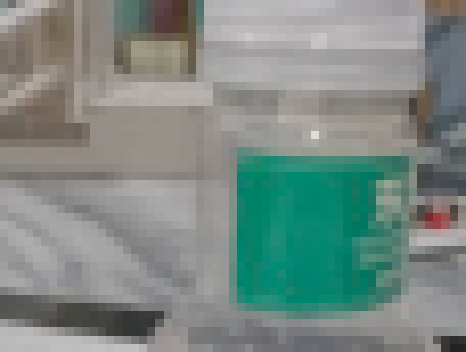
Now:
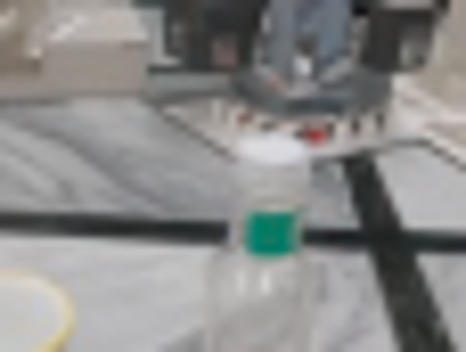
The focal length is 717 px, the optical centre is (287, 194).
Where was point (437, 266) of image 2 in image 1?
out of view
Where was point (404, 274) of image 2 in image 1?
out of view
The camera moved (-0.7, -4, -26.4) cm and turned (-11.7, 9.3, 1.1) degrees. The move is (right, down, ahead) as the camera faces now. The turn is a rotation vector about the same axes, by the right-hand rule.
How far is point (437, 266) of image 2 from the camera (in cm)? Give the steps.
Same point in image 1: out of view, so can't triangulate
Estimated depth ≈ 70.0 cm
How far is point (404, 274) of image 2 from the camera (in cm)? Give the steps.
Same point in image 1: out of view, so can't triangulate
Estimated depth ≈ 67.8 cm
